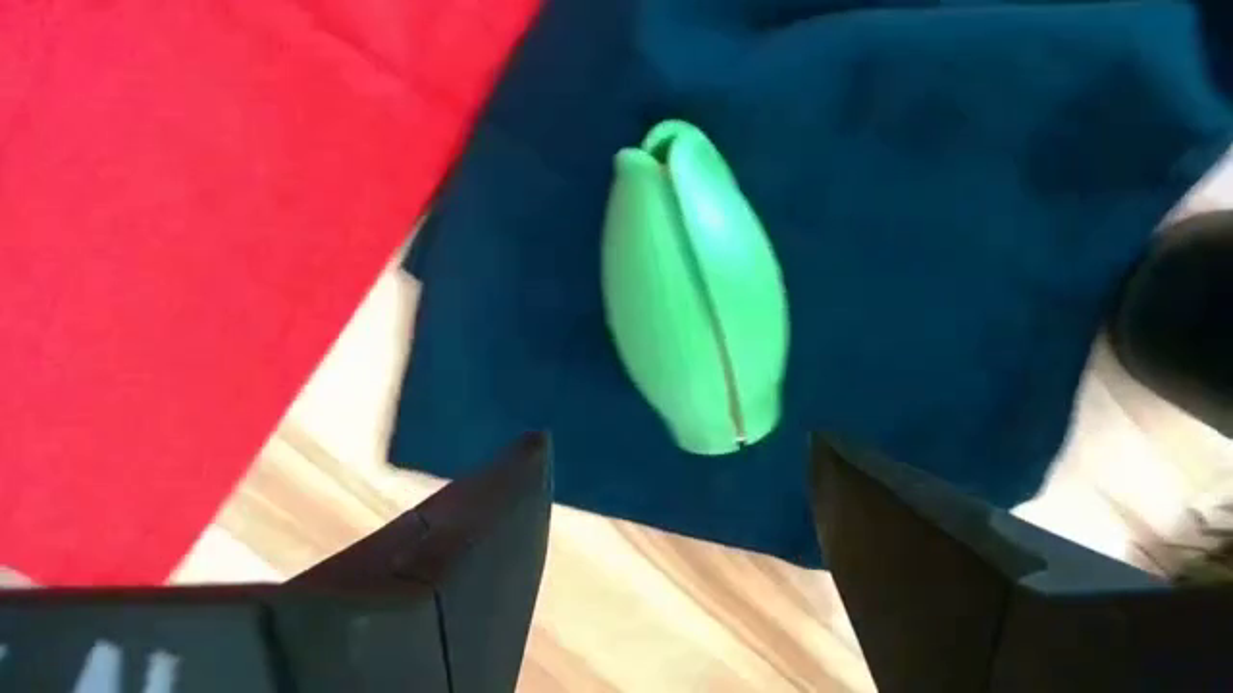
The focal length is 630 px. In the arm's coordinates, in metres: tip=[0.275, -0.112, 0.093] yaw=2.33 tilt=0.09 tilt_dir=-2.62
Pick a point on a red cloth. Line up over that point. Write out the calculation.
Red cloth: at (234, 131)
Where the gripper would land: (663, 357)
Error right in the image ~ -0.125 m
Error up in the image ~ 0.059 m
Image right, in the arm's axes = (cos(yaw), sin(yaw)) = (cos(2.33), sin(2.33)) = (-0.688, 0.725)
Image up, in the arm's axes = (-sin(yaw), cos(yaw)) = (-0.725, -0.688)
Move = error right * image right + error up * image up = -0.125 * (-0.688, 0.725) + 0.059 * (-0.725, -0.688) = (0.043, -0.131) m
New position = tip + move = (0.275, -0.112) + (0.043, -0.131) = (0.318, -0.243) m
Length of the move = sqrt(0.043**2 + (-0.131)**2) = 0.138 m
Lined up to begin with (within 0.02 m)? 0.138 >= 0.02, so no
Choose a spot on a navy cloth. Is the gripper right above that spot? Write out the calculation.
Navy cloth: at (966, 143)
Where the gripper would land: (663, 357)
Error right in the image ~ 0.086 m
Error up in the image ~ 0.057 m
Image right, in the arm's axes = (cos(yaw), sin(yaw)) = (cos(2.33), sin(2.33)) = (-0.688, 0.725)
Image up, in the arm's axes = (-sin(yaw), cos(yaw)) = (-0.725, -0.688)
Move = error right * image right + error up * image up = 0.086 * (-0.688, 0.725) + 0.057 * (-0.725, -0.688) = (-0.100, 0.023) m
New position = tip + move = (0.275, -0.112) + (-0.100, 0.023) = (0.175, -0.089) m
Length of the move = sqrt((-0.100)**2 + 0.023**2) = 0.103 m
Lined up (within 0.02 m)? 0.103 >= 0.02, so no
